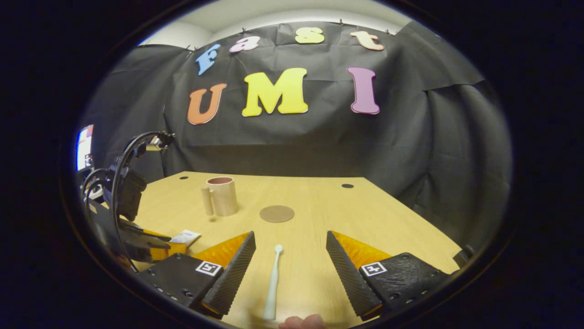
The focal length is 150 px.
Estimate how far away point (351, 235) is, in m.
0.254
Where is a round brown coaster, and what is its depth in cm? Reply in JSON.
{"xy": [274, 214], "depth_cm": 35.1}
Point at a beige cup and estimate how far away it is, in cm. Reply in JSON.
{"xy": [220, 200], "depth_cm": 31.9}
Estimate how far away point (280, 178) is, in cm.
66.1
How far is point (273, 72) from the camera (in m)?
0.660
